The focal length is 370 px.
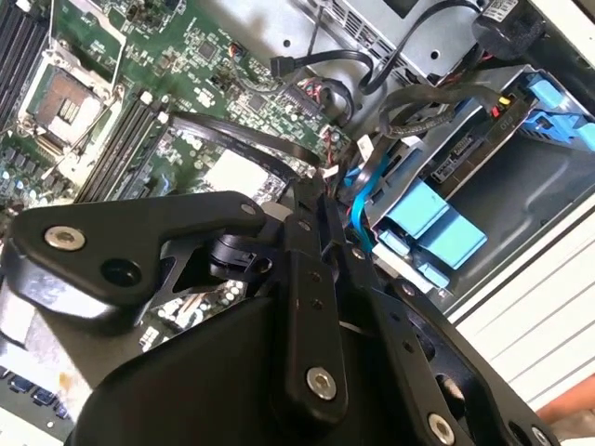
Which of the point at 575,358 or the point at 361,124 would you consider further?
the point at 575,358

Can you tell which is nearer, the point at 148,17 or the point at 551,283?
the point at 148,17

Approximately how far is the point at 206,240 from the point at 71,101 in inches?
12.29

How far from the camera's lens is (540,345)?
0.401 m

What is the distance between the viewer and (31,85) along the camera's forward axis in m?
0.326

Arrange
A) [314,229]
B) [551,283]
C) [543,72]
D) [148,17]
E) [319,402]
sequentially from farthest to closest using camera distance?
[551,283], [148,17], [543,72], [314,229], [319,402]

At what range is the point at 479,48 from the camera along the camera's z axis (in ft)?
0.721

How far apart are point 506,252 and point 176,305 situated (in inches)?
12.35

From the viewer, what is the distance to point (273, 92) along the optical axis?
313 millimetres

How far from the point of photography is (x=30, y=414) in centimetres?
28.2

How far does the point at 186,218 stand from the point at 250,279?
0.028 meters

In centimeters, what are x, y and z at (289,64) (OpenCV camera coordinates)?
(-0.5, -12.2, 28.3)

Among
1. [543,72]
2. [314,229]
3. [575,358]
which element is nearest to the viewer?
[314,229]

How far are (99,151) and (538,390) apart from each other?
1.770 ft

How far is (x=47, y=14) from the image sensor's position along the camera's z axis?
0.306 metres

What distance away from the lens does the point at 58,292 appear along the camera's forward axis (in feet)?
0.206

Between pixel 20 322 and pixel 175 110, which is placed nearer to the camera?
pixel 20 322

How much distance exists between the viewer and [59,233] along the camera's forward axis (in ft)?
0.225

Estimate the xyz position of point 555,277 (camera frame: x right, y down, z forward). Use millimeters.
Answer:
(265, 56, 372)

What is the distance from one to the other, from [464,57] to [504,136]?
67 millimetres

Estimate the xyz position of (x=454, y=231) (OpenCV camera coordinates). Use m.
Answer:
(0.088, 0.005, 0.205)

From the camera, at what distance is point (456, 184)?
201 millimetres
